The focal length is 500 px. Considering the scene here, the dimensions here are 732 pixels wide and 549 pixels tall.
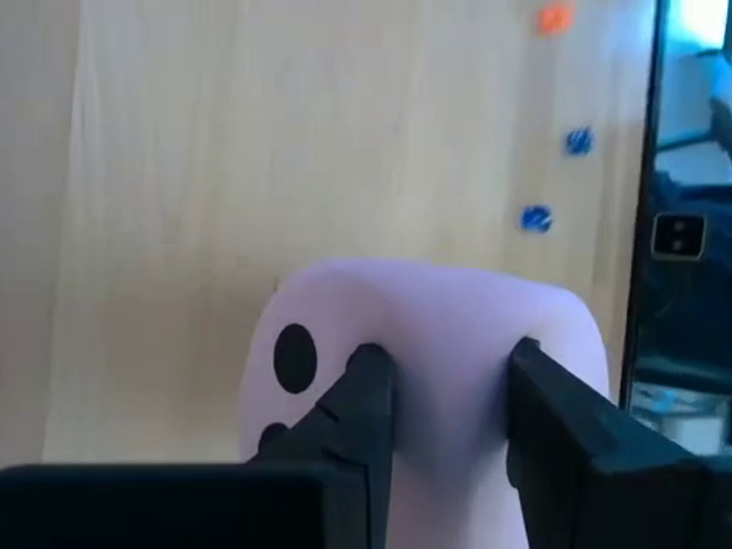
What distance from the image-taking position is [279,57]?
0.21 meters

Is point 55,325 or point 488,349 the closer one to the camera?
point 488,349

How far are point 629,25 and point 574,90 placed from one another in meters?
0.13

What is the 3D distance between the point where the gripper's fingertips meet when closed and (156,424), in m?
0.12

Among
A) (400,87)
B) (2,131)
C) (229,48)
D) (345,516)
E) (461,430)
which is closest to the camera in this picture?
(345,516)

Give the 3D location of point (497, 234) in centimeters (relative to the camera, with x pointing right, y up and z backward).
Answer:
(8.9, 2.7, -33.0)

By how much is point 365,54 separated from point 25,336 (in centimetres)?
18.6

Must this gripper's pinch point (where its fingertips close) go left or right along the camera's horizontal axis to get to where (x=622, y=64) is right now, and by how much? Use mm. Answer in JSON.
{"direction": "right", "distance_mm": 221}

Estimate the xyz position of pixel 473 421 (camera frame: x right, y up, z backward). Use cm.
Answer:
(2.0, -2.7, -9.0)

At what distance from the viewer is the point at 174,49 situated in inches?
7.29

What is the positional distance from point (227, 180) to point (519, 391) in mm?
154

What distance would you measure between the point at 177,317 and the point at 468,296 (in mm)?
128

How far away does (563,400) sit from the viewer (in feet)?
0.25

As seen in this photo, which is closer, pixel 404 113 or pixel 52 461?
pixel 52 461

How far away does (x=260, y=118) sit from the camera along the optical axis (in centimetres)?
20.9

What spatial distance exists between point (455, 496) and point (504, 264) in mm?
261

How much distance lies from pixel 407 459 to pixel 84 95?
0.16m

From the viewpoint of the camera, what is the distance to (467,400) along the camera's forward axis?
9.0 cm

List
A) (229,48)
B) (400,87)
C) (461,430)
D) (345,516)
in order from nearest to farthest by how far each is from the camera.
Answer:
(345,516) < (461,430) < (229,48) < (400,87)

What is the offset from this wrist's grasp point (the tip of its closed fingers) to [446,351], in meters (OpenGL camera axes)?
(0.000, 0.006, 0.017)

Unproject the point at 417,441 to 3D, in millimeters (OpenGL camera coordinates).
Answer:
(10, -31, -91)

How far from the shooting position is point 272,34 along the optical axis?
20.9 cm

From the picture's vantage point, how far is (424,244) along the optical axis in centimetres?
28.2

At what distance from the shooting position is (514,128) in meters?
0.34

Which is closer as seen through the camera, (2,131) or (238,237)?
(2,131)

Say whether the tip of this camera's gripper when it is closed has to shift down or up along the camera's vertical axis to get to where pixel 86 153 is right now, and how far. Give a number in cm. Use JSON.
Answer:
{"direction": "up", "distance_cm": 6.0}

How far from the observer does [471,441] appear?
9.0cm
